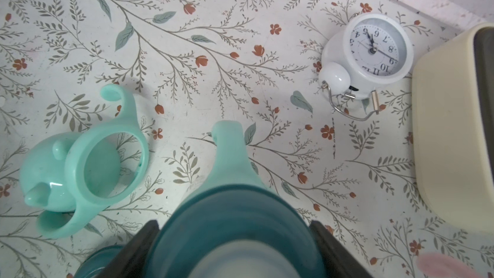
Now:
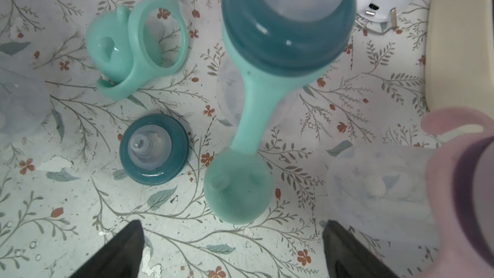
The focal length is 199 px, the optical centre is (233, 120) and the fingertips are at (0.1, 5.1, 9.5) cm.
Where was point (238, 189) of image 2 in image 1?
out of view
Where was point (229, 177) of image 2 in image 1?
out of view
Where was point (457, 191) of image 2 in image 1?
out of view
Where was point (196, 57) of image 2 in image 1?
[160, 162]
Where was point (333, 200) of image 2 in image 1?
out of view
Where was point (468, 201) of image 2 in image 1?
out of view
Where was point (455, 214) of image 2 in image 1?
out of view
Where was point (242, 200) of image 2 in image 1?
out of view
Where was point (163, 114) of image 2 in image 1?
[121, 242]
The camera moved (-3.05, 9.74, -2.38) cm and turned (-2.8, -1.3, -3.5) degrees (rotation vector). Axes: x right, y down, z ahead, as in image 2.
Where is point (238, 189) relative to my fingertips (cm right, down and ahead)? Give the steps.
Match in image 1: out of view, so can't triangulate
Depth by eye ~ 16.4 cm
Right of the camera ~ 0.3 cm
Down from the camera ~ 5.3 cm
Offset = (right, down, depth) - fingertips = (0.3, 5.3, 16.4) - (0.1, 5.1, 9.5) = (0.2, 0.2, 6.9) cm
Would closing now pinch that exact spot? no
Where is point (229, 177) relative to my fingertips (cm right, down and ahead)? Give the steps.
Match in image 1: out of view, so can't triangulate
Depth by eye ~ 16.6 cm
Right of the camera ~ -0.4 cm
Down from the camera ~ 4.5 cm
Offset = (right, down, depth) - fingertips = (-0.4, 4.5, 16.6) - (0.1, 5.1, 9.5) = (-0.5, -0.6, 7.1) cm
Would closing now pinch that exact spot? no
